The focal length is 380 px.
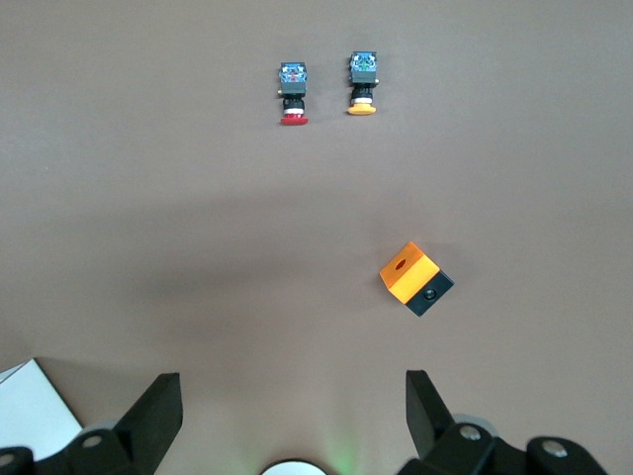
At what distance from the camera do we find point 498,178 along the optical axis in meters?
0.58

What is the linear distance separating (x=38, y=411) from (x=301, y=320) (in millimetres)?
434

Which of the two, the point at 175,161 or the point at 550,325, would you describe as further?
the point at 550,325

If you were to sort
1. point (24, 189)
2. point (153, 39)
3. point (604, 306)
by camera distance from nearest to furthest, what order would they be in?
point (153, 39) < point (24, 189) < point (604, 306)

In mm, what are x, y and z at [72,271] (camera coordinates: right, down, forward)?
(-388, 51, 598)

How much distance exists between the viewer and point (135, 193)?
22.46 inches

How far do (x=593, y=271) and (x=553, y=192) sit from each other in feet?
0.52

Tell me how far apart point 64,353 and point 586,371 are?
2.943ft

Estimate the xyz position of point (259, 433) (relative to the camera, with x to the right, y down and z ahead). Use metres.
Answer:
(-0.106, 0.350, 0.684)

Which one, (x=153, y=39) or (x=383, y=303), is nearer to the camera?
(x=153, y=39)

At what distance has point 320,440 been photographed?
0.69m

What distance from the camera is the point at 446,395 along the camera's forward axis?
0.67 meters

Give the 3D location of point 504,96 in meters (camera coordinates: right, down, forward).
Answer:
(0.269, -0.206, 0.548)

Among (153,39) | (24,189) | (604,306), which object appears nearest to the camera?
(153,39)

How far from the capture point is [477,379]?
66.7cm

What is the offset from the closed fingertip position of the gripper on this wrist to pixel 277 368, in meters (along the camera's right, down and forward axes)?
(-0.060, 0.161, 0.487)

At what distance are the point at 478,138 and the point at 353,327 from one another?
13.87 inches

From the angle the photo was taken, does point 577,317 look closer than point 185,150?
No

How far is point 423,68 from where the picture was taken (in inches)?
21.12

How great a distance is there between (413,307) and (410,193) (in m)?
0.17

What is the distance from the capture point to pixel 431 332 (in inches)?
25.26

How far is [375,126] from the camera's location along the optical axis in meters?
0.56

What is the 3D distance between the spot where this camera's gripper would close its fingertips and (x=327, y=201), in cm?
43.4

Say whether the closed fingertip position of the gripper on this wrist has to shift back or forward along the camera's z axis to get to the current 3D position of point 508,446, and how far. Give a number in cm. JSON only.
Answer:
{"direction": "back", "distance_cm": 6.1}

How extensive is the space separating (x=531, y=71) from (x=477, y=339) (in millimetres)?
425

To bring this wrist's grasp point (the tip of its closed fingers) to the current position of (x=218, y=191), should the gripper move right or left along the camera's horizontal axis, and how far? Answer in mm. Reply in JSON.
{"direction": "left", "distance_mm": 140}

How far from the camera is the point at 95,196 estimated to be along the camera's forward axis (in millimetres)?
569
